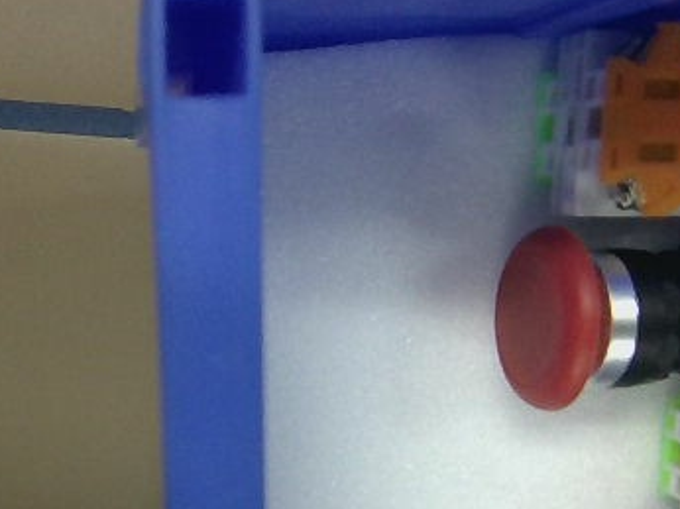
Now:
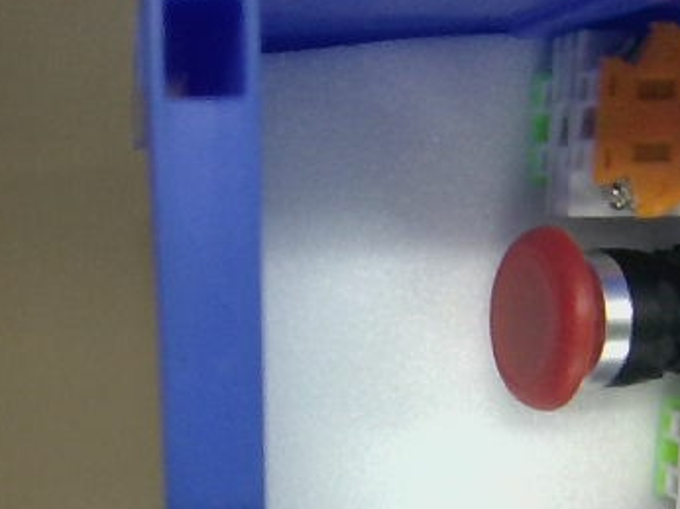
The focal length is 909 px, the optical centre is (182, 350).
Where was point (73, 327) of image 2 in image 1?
out of view
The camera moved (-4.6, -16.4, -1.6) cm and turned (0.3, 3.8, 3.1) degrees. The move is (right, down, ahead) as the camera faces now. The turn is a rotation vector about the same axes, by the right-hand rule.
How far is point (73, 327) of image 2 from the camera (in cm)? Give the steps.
In image 1: out of view, so can't triangulate
Estimated depth ≈ 30.8 cm
